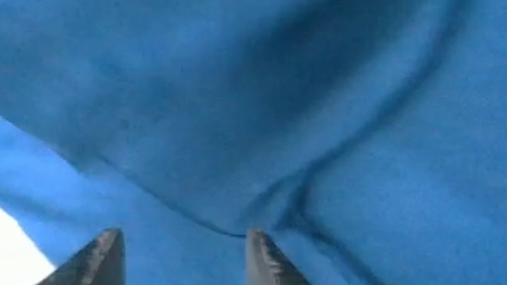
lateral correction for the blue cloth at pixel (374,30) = Right.
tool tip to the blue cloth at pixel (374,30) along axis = 0.069 metres.
